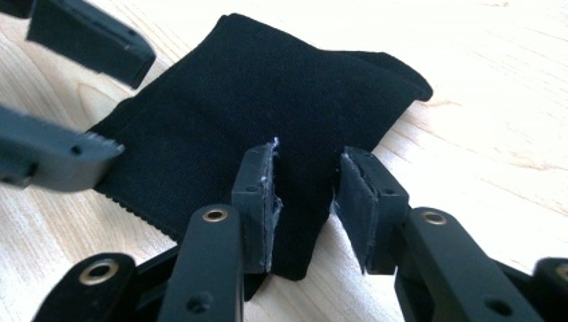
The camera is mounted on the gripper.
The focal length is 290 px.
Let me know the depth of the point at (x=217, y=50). around 11.0 centimetres
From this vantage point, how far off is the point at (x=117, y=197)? around 11.1 centimetres
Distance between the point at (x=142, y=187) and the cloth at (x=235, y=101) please around 4.2 centimetres
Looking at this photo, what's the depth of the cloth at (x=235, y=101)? around 10.2 centimetres
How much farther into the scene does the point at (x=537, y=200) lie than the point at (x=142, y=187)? around 2.7 centimetres
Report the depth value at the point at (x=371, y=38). around 17.1 centimetres
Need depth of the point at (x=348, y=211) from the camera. around 8.4 centimetres
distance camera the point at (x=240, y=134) around 9.9 centimetres
